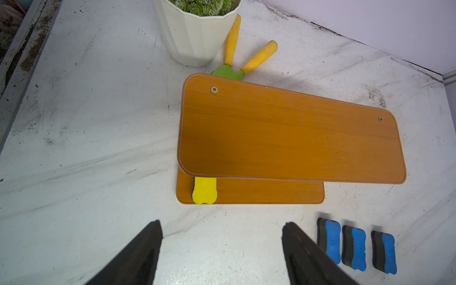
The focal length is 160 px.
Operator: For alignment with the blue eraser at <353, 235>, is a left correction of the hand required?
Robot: No.
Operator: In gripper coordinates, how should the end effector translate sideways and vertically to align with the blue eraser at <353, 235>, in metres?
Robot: 0.260 m right, then 0.216 m down.
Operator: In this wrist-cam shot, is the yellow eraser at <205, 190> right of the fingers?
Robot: No.
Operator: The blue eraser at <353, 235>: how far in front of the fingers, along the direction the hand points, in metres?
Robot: 0.142 m.
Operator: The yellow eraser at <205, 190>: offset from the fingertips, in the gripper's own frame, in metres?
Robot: 0.030 m left, then 0.092 m down, then 0.130 m forward.
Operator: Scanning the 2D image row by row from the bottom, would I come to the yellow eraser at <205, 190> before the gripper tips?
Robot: No.
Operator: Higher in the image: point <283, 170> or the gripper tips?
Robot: Point <283, 170>.
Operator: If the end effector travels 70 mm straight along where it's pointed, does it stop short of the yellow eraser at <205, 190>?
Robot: Yes.
